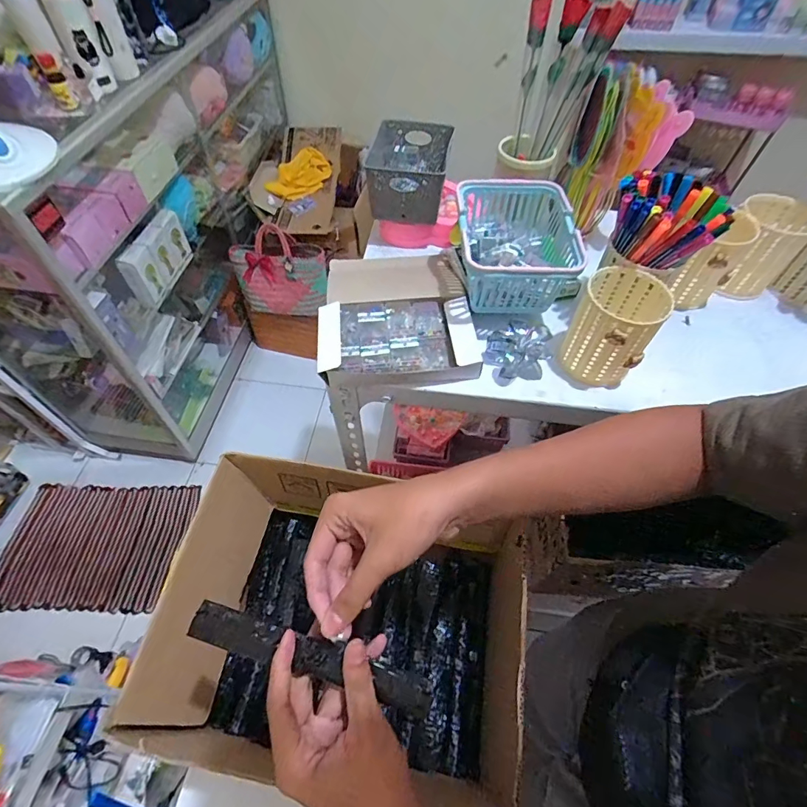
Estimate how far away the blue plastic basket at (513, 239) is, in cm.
51.8
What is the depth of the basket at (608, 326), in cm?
48.0
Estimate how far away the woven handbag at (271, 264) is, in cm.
159.4
